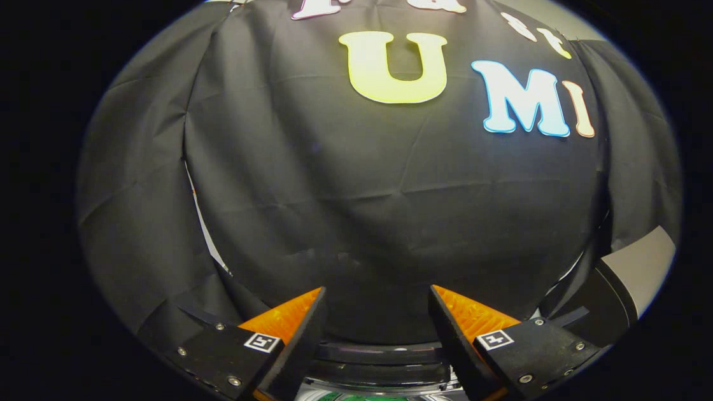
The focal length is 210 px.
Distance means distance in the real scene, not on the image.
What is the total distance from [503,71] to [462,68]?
0.157 m

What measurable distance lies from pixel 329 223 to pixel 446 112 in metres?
0.483

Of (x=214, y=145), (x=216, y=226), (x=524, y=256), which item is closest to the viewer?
(x=214, y=145)

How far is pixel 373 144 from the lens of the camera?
51.6 centimetres

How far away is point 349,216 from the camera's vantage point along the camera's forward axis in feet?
1.833

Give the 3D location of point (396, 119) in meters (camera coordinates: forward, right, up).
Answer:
(0.503, 0.098, 0.246)

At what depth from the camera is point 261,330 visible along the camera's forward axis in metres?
0.081

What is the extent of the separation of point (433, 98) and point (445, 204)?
351mm

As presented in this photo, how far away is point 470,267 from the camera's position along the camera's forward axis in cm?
59.4

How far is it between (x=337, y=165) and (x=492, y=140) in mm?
455

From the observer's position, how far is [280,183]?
521 mm

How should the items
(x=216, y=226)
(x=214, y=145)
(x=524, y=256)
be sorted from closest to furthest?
(x=214, y=145) → (x=216, y=226) → (x=524, y=256)

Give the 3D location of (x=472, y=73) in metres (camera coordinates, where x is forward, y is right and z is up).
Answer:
(0.452, 0.336, 0.459)

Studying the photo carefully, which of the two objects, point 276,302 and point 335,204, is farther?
point 276,302

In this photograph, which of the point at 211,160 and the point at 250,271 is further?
the point at 250,271

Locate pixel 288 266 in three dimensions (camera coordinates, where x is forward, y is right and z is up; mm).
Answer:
(581, -212, -224)

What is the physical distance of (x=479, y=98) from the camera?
472 millimetres

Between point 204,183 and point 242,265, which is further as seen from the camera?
point 242,265

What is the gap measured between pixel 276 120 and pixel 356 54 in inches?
12.30

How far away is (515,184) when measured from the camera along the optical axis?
516mm

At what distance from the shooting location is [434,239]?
574mm

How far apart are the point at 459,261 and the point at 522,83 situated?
0.742 meters

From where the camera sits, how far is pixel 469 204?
54.6 centimetres
